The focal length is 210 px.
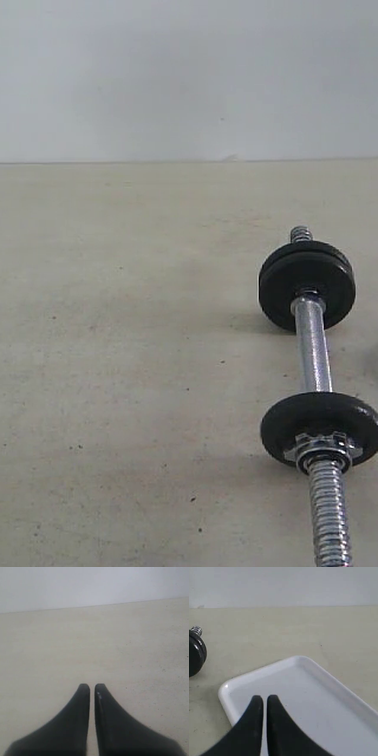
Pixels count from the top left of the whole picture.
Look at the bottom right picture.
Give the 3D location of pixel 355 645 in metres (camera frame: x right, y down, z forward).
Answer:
(0.160, -0.036, 0.483)

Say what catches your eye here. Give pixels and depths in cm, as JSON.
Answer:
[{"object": "flat white rectangular tray", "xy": [302, 659], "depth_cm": 42.2}]

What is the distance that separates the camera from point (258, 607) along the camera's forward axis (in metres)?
0.65

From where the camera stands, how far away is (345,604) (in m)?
0.66

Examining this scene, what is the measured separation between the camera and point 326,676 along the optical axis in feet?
1.28

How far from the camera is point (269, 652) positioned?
17.87 inches

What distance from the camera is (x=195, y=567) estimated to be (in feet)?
1.84

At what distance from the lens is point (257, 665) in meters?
0.41

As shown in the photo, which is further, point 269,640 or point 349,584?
point 349,584

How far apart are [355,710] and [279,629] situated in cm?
28.5

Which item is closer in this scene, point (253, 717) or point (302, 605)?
point (253, 717)

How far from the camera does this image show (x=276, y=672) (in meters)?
0.40

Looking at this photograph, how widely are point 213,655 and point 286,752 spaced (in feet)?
1.32

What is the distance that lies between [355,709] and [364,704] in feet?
0.06

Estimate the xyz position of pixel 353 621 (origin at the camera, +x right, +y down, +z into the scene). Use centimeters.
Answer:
(18.9, -10.8, 57.7)

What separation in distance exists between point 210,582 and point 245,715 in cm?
59.3

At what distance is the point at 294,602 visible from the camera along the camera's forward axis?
64.5 centimetres

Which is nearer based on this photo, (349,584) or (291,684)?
(291,684)
